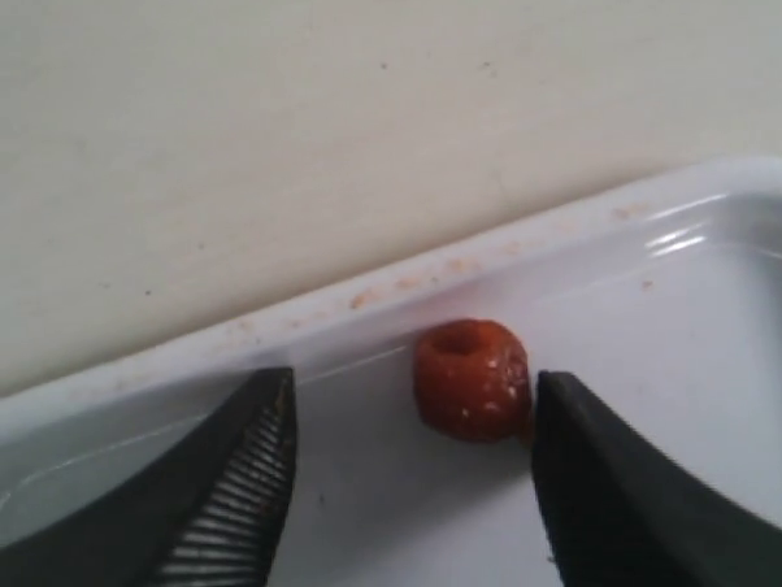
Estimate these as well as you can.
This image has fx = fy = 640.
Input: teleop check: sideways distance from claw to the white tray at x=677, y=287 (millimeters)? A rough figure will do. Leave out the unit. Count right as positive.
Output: +52
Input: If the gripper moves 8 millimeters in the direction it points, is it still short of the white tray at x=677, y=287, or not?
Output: Yep.
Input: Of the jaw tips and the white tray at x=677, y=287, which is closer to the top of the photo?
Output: The white tray at x=677, y=287.
